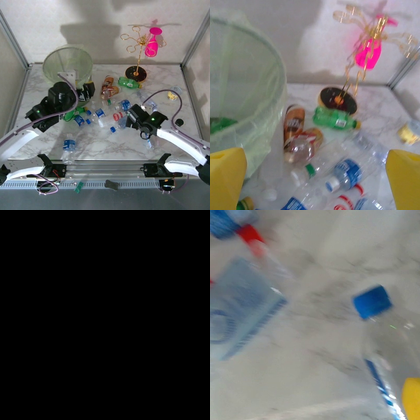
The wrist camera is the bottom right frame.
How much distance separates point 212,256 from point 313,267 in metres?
0.10

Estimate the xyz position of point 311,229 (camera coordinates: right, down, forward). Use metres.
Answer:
(-0.004, -0.093, 0.218)

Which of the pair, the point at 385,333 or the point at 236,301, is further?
the point at 385,333

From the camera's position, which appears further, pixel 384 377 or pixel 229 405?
pixel 229 405

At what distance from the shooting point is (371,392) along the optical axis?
214 mm

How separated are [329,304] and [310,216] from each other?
0.10 m

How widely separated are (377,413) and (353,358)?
60mm

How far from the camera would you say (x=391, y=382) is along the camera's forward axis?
18.9 cm

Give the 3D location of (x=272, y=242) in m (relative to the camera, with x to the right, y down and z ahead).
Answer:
(-0.047, -0.079, 0.219)

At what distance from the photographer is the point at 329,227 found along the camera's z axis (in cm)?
21.8

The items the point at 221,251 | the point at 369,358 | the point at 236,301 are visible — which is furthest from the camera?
the point at 369,358

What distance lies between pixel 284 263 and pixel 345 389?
147 mm

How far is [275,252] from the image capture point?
0.22 m

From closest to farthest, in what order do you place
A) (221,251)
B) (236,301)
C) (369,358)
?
(236,301) < (221,251) < (369,358)

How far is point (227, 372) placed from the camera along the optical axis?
0.22 m

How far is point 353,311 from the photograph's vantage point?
0.22m

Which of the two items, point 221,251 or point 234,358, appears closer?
point 221,251

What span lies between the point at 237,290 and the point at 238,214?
0.07 m

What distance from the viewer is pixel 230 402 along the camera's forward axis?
8.53 inches

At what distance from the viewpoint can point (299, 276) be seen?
0.714ft

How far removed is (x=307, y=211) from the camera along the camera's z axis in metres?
0.22

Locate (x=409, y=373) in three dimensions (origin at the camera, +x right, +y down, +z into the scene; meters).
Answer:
(0.095, 0.059, 0.214)

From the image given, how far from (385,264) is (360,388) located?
13.0cm
